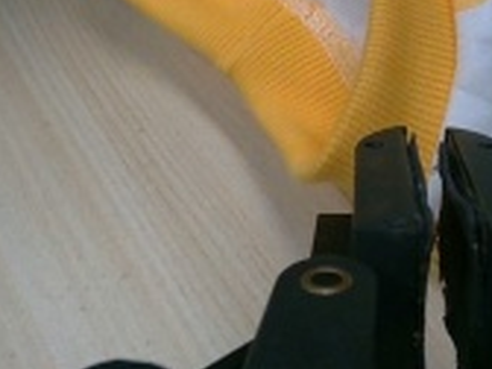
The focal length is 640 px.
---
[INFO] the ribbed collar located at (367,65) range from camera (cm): 10.8
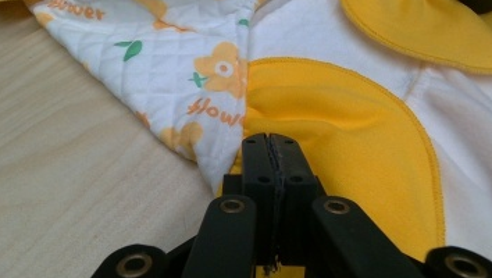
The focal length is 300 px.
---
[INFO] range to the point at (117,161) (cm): 12.1
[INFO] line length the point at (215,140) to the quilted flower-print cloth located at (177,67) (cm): 5.1
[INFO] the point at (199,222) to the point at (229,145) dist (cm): 3.2
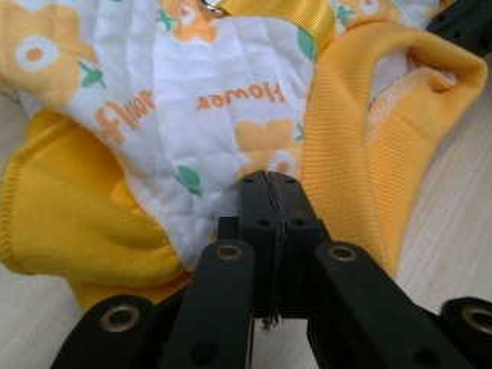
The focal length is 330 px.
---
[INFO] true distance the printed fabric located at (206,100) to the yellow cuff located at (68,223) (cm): 5.1
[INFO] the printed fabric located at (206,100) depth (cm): 9.9
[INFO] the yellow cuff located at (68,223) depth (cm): 7.6
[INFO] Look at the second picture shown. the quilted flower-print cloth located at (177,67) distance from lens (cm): 14.0
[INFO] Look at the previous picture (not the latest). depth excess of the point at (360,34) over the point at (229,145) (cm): 6.0
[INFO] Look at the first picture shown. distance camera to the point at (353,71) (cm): 13.2
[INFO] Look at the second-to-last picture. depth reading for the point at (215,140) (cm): 10.8
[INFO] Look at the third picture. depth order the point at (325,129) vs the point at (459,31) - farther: point at (459,31)
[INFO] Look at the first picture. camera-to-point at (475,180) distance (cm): 7.8
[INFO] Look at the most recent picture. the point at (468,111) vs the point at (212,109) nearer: point at (212,109)
